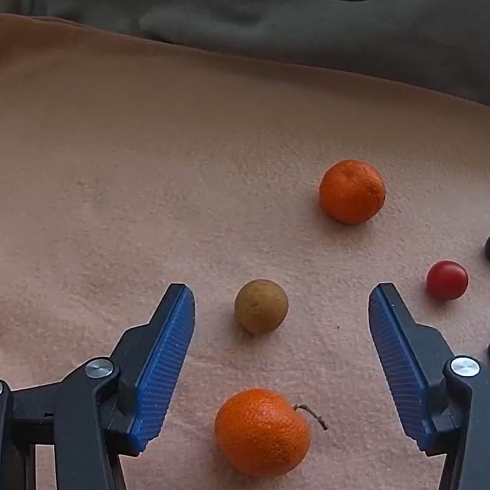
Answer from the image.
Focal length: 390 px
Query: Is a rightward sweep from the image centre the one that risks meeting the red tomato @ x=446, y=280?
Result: Yes
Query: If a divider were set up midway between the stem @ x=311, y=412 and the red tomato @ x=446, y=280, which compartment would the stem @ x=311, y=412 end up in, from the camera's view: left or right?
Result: Left
